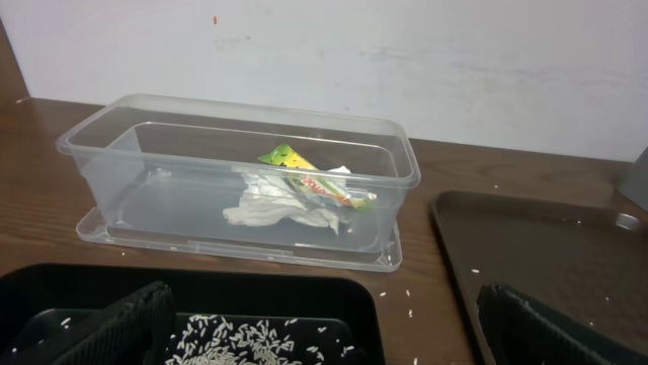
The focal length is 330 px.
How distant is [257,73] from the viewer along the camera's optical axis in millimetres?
572

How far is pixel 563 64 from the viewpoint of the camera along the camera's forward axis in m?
0.555

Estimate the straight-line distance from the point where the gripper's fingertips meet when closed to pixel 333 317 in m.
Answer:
0.195

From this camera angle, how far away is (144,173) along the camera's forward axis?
29.1 cm

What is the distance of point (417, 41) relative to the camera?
0.540 m

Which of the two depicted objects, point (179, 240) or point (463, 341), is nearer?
point (463, 341)

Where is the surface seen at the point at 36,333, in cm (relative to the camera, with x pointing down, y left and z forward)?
(11.1, 21.4, 24.1)

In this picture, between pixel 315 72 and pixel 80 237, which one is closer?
pixel 80 237

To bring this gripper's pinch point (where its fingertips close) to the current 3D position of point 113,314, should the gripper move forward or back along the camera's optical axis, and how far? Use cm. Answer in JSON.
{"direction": "back", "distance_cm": 2.2}

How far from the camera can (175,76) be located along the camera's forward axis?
578 millimetres

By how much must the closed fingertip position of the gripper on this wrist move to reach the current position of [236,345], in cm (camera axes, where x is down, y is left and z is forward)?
(8.9, 6.7, 15.2)

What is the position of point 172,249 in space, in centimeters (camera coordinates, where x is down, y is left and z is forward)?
(6.5, 15.1, 32.2)

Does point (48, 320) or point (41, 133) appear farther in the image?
point (41, 133)

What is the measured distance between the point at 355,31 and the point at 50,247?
1.616ft

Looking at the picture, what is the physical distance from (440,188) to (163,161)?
365mm

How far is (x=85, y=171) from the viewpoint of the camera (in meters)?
0.291

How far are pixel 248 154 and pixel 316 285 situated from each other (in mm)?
207

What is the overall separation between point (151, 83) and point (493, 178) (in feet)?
1.990

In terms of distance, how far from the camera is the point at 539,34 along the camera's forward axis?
0.533 meters

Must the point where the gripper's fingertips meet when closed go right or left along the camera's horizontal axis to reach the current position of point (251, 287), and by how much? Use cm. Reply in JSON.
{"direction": "left", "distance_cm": 5.8}

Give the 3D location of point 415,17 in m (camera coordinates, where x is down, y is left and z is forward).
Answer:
(-0.264, -0.143, 0.523)

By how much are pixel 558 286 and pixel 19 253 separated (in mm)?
524

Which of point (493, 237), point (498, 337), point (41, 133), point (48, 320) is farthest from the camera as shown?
point (41, 133)

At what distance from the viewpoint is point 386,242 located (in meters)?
0.339

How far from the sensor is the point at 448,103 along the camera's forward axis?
0.595 m

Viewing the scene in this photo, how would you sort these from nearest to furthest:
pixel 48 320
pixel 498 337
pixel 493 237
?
1. pixel 498 337
2. pixel 48 320
3. pixel 493 237

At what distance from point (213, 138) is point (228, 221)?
0.124 m
